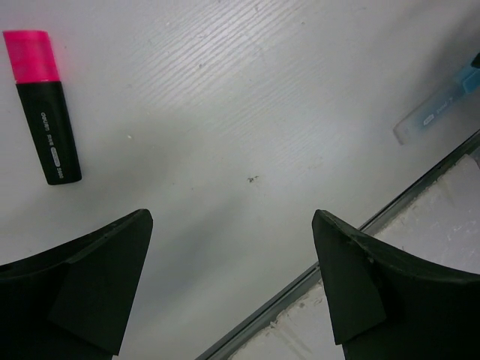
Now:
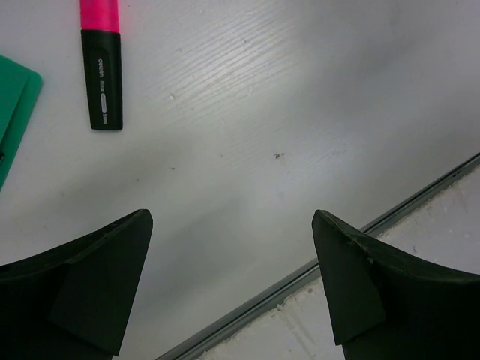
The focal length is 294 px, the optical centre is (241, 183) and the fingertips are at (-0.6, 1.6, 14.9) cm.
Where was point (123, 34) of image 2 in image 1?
[64, 78]
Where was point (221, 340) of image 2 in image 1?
out of view
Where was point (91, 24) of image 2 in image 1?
[27, 77]
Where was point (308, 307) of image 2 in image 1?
[301, 321]
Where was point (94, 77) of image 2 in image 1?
[40, 132]
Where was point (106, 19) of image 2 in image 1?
[42, 69]
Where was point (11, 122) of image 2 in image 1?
out of view
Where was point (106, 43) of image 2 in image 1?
[46, 94]
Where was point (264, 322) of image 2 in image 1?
[259, 342]
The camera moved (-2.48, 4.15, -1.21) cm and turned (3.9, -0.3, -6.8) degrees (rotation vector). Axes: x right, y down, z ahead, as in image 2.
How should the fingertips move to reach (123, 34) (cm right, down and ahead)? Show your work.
Same point in image 1: (64, 78)
Lens distortion: small
Without the rotation = (64, 78) rotated by (-3.9, 0.3, 6.8) degrees = (82, 81)
Parallax in y = 81 - 34 = 47 px
Pixels from centre = 81 - 183 = -102 px
Depth = (focal length * move down - pixels from centre * move ahead) / parallax = (294 * 4.15 - (-102) * (-1.21)) / 47 = (1220.1 - 123.42) / 47 = 1096.68 / 47 = 23.3 cm
Right of the camera ~ -9.6 cm
Down from the camera ~ -12.0 cm
Offset = (right, down, depth) - fingertips = (-9.6, -12.0, 23.3) - (-0.6, 1.6, 14.9) = (-9.0, -13.6, 8.4) cm
If I closed now, would that point be between the fingertips? no
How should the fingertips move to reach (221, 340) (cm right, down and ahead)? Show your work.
Same point in image 1: out of view, so can't triangulate
Depth ~ 29.9 cm
Right of the camera = (x - centre x) * depth / focal length = (221 - 241) * 29.9 / 294 = -2.0 cm
Down from the camera = (y - centre y) * depth / focal length = (340 - 183) * 29.9 / 294 = 16.0 cm
Offset = (right, down, depth) - fingertips = (-2.0, 16.0, 29.9) - (-0.6, 1.6, 14.9) = (-1.4, 14.4, 15.0) cm
If I closed now, would that point be between the fingertips? no
